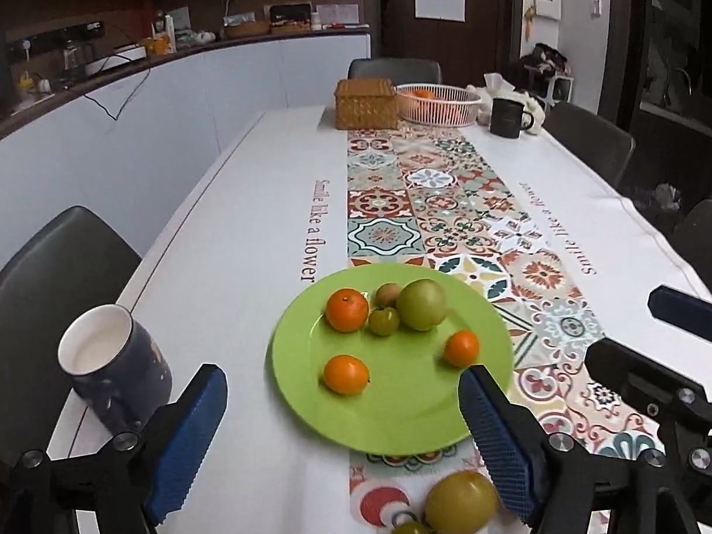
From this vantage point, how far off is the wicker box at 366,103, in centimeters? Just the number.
82.5
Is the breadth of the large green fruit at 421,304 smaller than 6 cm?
yes
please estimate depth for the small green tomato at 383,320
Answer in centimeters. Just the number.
33.2
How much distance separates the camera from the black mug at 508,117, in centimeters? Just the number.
80.1
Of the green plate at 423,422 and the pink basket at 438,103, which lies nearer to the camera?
green plate
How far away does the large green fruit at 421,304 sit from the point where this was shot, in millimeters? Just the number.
323
